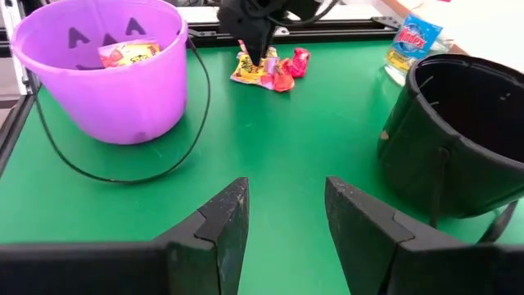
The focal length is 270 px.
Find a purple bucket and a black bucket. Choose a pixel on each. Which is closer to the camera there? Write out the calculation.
Purple bucket: pixel (123, 102), depth ≈ 27.9 cm
Black bucket: pixel (452, 140), depth ≈ 23.3 cm
Comparison: 23.3 < 27.9
Answer: black bucket
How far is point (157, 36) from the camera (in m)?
0.379
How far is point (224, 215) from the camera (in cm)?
7.1
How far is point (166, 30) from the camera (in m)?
0.362
